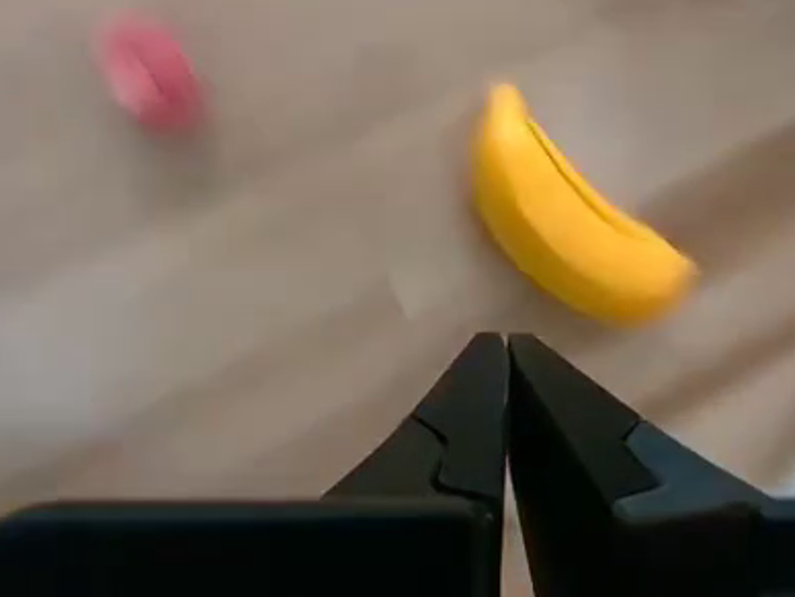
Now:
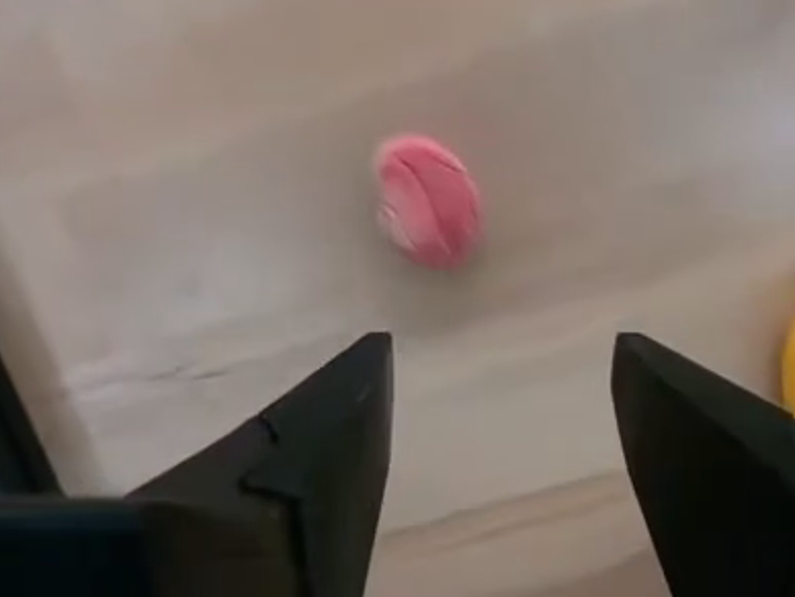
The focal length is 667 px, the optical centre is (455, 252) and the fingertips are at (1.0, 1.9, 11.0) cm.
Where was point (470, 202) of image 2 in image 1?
[186, 68]
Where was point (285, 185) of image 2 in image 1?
[20, 82]
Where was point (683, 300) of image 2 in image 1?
[388, 152]
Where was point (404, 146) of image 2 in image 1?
[120, 25]
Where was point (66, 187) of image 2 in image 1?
out of view
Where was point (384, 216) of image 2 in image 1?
[112, 88]
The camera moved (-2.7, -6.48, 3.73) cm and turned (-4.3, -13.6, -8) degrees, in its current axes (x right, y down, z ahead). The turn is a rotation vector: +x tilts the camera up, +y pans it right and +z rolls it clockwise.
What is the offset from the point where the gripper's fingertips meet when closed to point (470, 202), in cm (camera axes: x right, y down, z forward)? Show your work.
Same point in image 1: (186, 68)
Lens distortion: small
Corrected for the turn = (186, 68) rotated by (4.3, 13.6, 8) degrees = (382, 2)
Disparity in y = 2 - 202 = -200 px
Pixels from centre = 2 - 252 = -250 px
Depth = (focal length · move down - pixels from centre · move ahead) / disparity = (667 · (-6.48) - (-250) · 3.73) / (-200) = (-4322.16 - (-932.5)) / (-200) = -3389.66 / (-200) = 16.9 cm
Right of the camera = (x - centre x) · depth / focal length = (470 - 455) · 16.9 / 667 = 0.4 cm
Down from the camera = (y - centre y) · depth / focal length = (202 - 252) · 16.9 / 667 = -1.3 cm
From the fingertips = (right, down, depth) - fingertips = (0.4, -1.3, 16.9) - (1.0, 1.9, 11.0) = (-0.6, -3.2, 5.9) cm
Between the fingers? no
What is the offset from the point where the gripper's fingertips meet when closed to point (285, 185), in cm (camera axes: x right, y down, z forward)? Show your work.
Same point in image 1: (20, 82)
Lens distortion: small
Corrected for the turn = (20, 82) rotated by (4.3, 13.6, 8) degrees = (239, 5)
Disparity in y = 5 - 185 = -180 px
Pixels from centre = 5 - 252 = -247 px
Depth = (focal length · move down - pixels from centre · move ahead) / disparity = (667 · (-6.48) - (-247) · 3.73) / (-180) = (-4322.16 - (-921.31)) / (-180) = -3400.85 / (-180) = 18.9 cm
Right of the camera = (x - centre x) · depth / focal length = (285 - 455) · 18.9 / 667 = -4.8 cm
Down from the camera = (y - centre y) · depth / focal length = (185 - 252) · 18.9 / 667 = -1.9 cm
From the fingertips = (right, down, depth) - fingertips = (-4.8, -1.9, 18.9) - (1.0, 1.9, 11.0) = (-5.8, -3.8, 7.9) cm
Between the fingers? no
